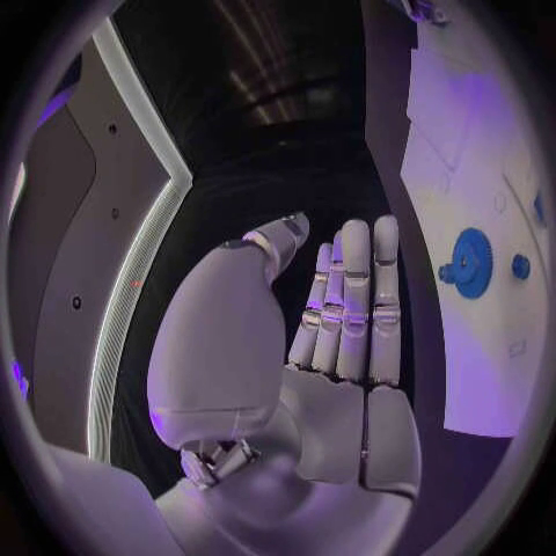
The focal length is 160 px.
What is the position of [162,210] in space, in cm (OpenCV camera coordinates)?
(-109.8, -51.3, 116.9)

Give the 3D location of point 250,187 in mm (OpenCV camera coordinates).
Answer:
(-185, -459, 907)

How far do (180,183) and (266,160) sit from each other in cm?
101.4

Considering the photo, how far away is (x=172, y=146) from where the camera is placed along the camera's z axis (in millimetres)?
1132

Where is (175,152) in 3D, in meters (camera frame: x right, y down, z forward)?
(-1.063, -1.028, 1.182)

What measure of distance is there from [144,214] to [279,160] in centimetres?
126.6

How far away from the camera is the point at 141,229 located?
3.391 ft

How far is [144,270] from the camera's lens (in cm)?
103.7

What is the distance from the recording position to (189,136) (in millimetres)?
1065

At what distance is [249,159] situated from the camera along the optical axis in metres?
1.05

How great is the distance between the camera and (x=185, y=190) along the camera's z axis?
4.452 feet

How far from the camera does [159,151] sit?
106.8 cm

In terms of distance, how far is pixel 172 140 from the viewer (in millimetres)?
1103

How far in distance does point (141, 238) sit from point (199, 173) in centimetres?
78.3

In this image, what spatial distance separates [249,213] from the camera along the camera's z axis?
826 mm
